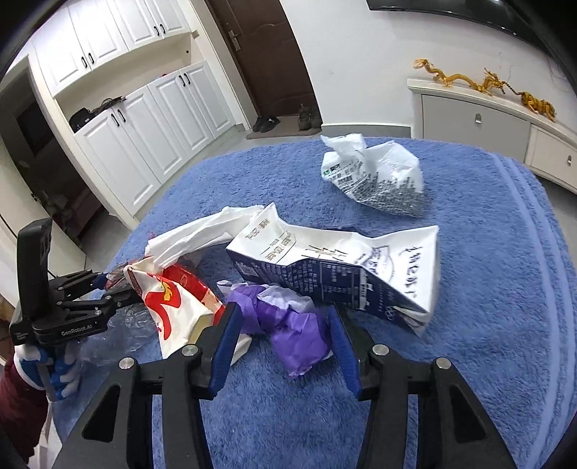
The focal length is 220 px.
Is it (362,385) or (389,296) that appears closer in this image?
(362,385)

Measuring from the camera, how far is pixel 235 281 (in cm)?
17.5

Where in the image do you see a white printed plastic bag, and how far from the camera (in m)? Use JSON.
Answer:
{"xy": [379, 177], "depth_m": 0.155}

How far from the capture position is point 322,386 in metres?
0.107

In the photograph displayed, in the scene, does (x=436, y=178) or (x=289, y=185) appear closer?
(x=436, y=178)

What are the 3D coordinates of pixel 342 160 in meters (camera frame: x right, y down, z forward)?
(0.049, -0.078, 0.174)

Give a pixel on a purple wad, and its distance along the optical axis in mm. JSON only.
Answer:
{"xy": [292, 325], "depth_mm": 109}

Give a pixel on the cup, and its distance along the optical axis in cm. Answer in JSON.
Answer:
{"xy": [173, 303], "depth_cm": 14.0}

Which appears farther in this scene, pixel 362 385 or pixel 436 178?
pixel 436 178

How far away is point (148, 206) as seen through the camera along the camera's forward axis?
151.0 cm

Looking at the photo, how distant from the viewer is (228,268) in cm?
18.7

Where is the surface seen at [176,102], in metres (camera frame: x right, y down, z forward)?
(-0.932, -1.270, 1.416)

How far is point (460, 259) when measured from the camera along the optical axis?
0.120 meters

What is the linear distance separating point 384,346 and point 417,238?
60 mm

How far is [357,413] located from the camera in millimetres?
90

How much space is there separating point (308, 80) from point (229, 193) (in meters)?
1.933

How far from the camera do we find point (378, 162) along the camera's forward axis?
0.156m

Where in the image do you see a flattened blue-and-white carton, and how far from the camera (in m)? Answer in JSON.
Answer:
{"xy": [343, 267], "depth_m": 0.113}

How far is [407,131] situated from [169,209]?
1320 millimetres

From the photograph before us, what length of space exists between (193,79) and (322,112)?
1.294 metres

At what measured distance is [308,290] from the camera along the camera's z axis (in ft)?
0.426
